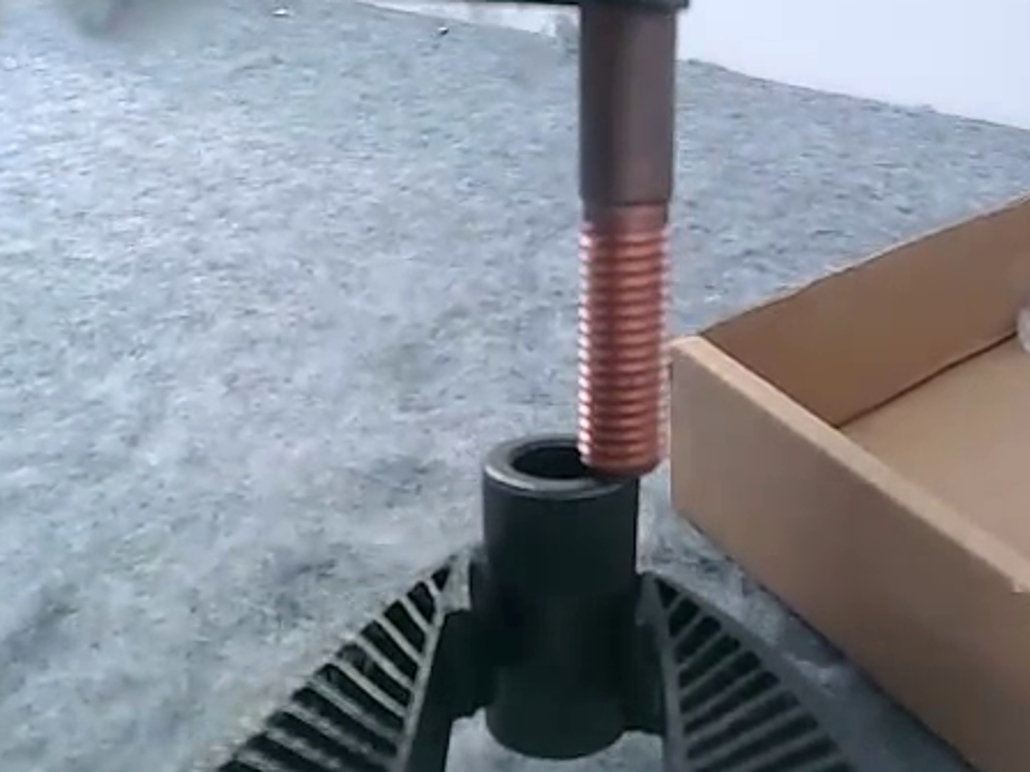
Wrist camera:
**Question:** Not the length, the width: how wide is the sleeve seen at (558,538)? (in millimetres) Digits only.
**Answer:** 18

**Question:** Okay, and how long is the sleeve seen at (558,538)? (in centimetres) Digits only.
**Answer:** 3.7

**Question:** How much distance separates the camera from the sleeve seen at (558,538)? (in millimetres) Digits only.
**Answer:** 108

